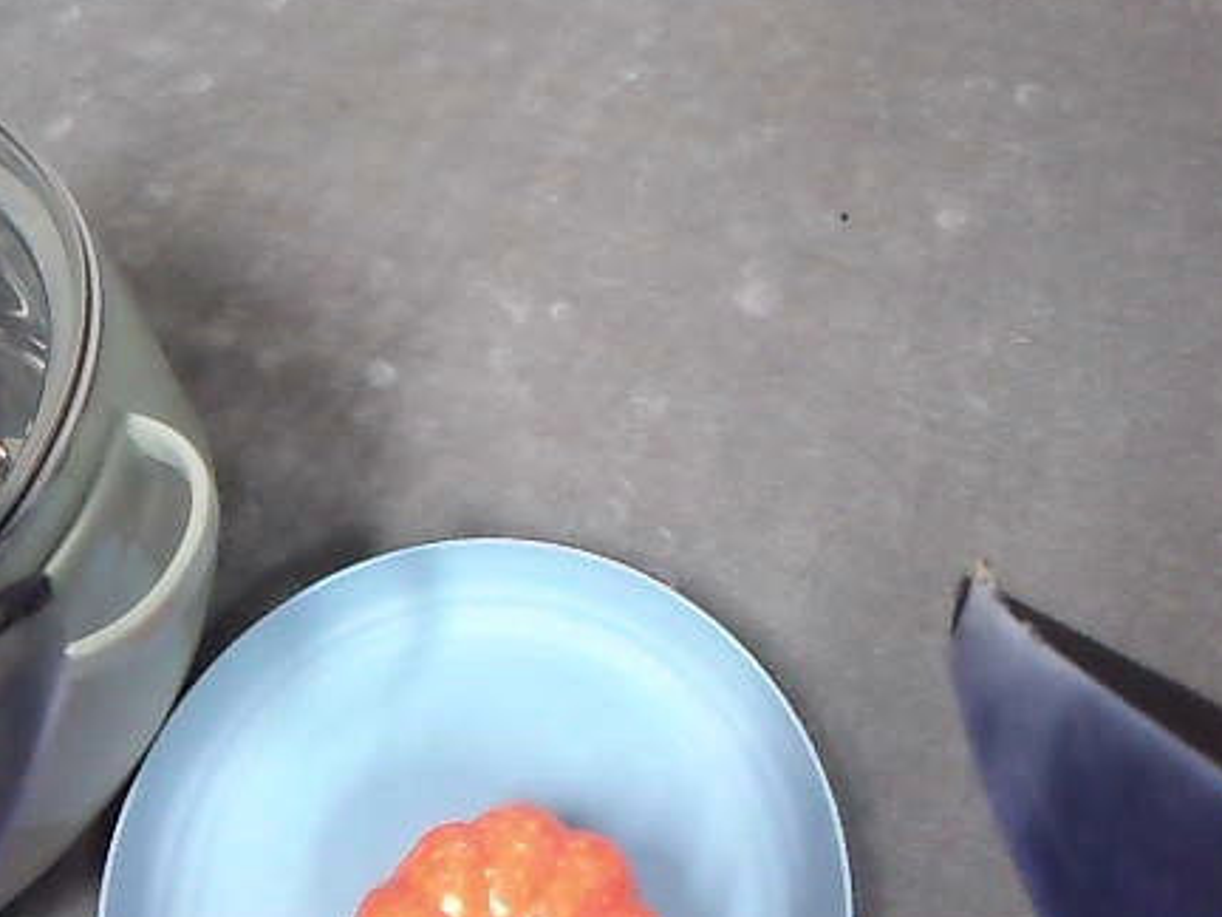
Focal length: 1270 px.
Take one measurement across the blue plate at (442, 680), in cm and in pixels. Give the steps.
True size ≈ 19.4 cm
Edge pixels: (131, 793), (830, 793)
Apparent size = 830 − 131 = 699 px
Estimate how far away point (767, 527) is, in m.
0.426
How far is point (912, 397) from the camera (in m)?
0.453
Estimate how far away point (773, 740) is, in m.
0.363
